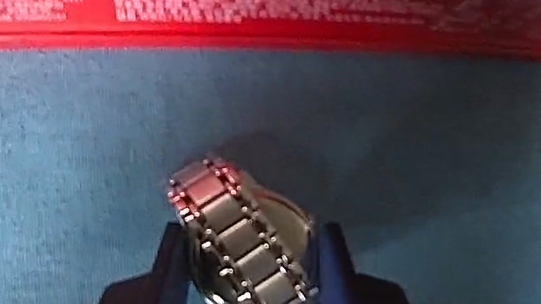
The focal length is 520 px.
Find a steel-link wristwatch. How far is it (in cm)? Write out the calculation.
Position in the image: (252, 266)
Edge pixels: (206, 303), (289, 201)
Size in pixels = sqrt((289 - 206)**2 + (303 - 201)**2) = 132 px
Actual size ~ 3.1 cm
Depth = focal length * actual size / size in pixels = 520 * 3.1 / 132 = 12.2 cm
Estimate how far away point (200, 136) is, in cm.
13.3
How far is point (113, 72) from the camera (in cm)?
13.3
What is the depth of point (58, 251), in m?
0.118
